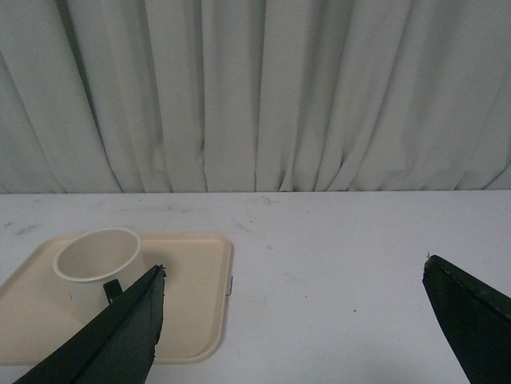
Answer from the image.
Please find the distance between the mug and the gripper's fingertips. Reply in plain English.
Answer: Something like 40.6 centimetres.
